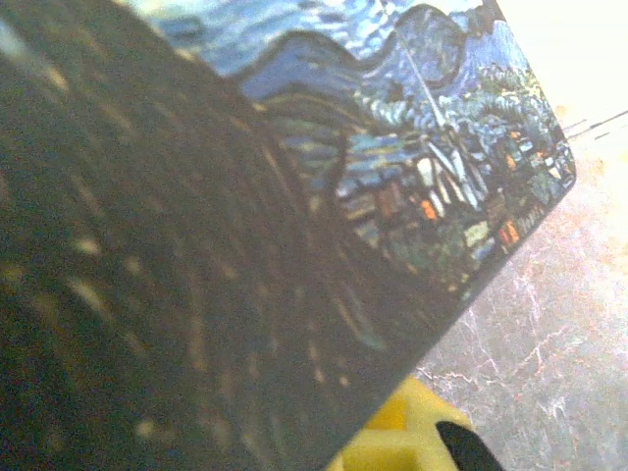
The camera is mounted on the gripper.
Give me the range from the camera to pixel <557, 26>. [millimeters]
448 millimeters

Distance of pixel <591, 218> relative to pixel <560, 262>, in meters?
0.146 meters

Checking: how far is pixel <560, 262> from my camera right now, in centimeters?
29.6 centimeters

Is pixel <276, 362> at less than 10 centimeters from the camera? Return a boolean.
true

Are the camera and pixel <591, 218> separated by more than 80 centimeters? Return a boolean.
false

